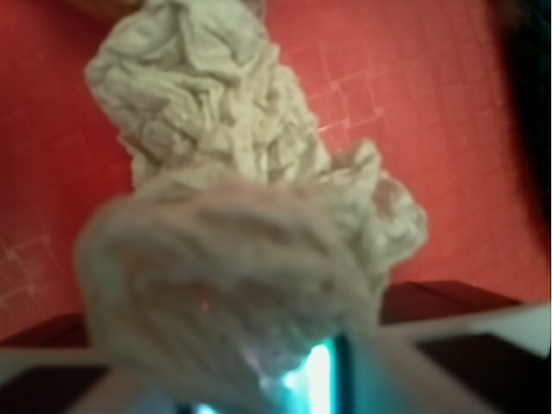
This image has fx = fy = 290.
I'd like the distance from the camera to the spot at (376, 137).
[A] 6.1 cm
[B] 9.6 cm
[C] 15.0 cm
A

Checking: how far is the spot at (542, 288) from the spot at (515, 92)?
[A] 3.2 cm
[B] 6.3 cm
B

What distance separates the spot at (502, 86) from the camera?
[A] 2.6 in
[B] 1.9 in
A

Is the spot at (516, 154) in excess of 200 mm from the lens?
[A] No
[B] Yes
A

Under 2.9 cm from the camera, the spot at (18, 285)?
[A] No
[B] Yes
A

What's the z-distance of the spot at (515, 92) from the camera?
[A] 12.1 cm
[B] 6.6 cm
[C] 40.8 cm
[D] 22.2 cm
B

